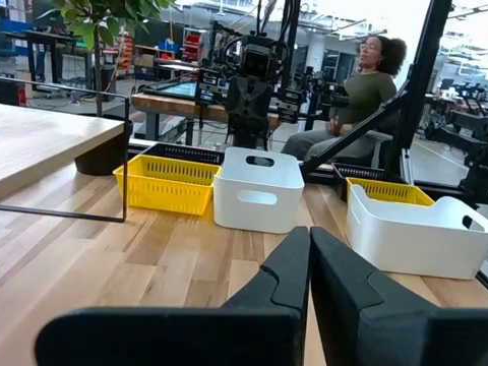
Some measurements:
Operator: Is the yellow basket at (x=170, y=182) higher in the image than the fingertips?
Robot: Yes.
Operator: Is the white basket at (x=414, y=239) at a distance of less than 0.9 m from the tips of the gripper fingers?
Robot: Yes.
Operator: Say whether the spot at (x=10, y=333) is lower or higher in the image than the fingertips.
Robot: Lower.
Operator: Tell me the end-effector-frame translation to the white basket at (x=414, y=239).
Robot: Right by 0.165 m, down by 0.164 m, forward by 0.298 m.
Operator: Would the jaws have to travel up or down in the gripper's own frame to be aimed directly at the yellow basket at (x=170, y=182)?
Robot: Down.
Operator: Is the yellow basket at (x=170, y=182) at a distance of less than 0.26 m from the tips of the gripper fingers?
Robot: No.
